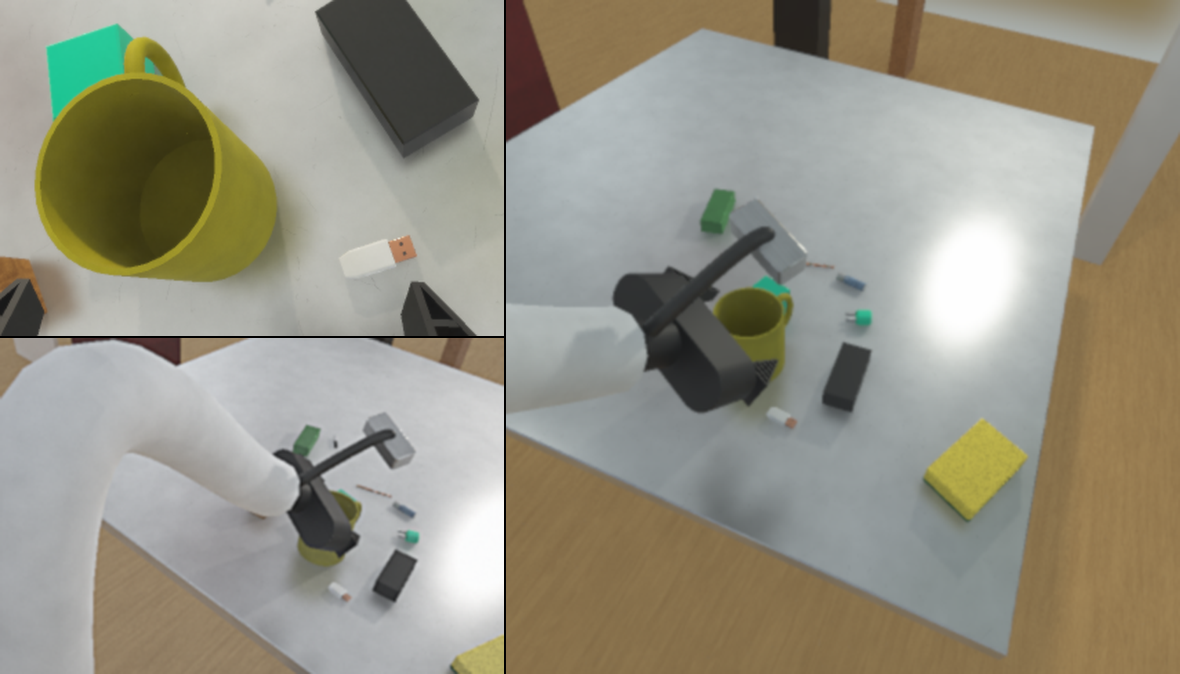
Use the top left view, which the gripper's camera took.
i need the depth for the mug at <152, 180>
Measure in meters. Answer: 0.341 meters
If the gripper were to line up with the block at <395, 62>, would it shift left or right? Answer: Right
Estimate the distance between the camera and the plug at <375, 258>. Measure in meters. Answer: 0.290 meters
Determine whether the mug at <152, 180> is positioned to the right of the gripper in the frame. Answer: No
is the gripper right of the plug at <375, 258> Answer: No
